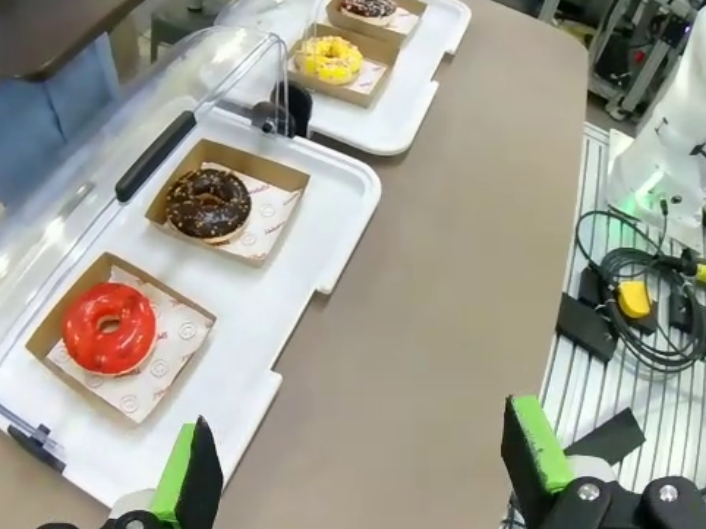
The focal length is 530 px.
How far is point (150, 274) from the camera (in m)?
0.509
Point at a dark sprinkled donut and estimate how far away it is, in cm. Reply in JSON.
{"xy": [366, 0], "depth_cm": 80.6}
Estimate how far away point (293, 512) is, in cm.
43.4
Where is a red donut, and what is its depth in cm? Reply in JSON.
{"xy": [110, 323], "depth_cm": 49.0}
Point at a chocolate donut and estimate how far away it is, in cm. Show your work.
Pixel: (207, 201)
Edges: (167, 205), (249, 205)
Apparent size = 249 - 167 = 82 px
Real size ≈ 8.8 cm
Distance from the camera = focal length × real size / apparent size = 530 × 8.8 / 82 = 56.9 cm
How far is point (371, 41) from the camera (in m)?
0.778
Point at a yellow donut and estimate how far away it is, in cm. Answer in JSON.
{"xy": [331, 59], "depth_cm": 71.7}
